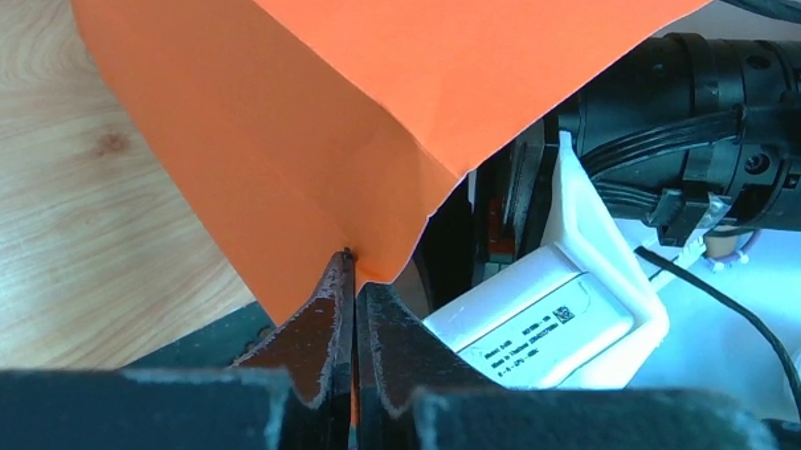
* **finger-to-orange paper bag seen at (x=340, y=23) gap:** 60 mm
